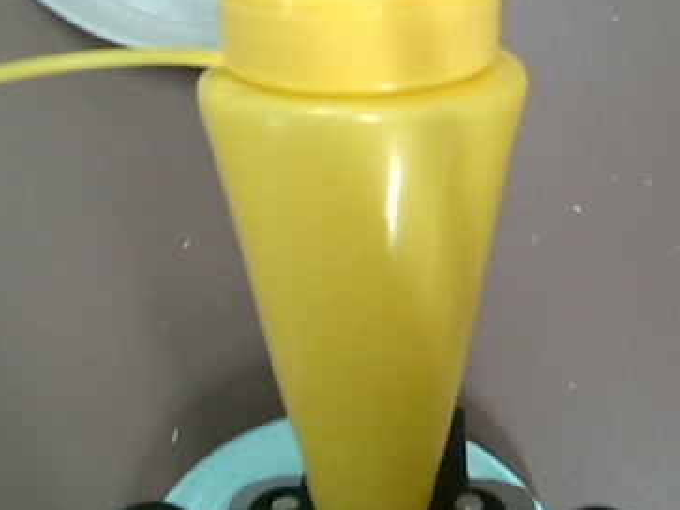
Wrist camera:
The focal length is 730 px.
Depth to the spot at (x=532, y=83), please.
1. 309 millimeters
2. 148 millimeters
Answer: 1. 309 millimeters
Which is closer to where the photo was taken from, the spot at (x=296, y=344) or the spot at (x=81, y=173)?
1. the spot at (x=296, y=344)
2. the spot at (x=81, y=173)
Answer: 1. the spot at (x=296, y=344)
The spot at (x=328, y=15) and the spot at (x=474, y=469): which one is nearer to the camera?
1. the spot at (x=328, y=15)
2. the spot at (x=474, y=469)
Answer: 1. the spot at (x=328, y=15)
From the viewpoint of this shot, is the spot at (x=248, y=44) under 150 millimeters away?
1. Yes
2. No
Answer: 1. Yes
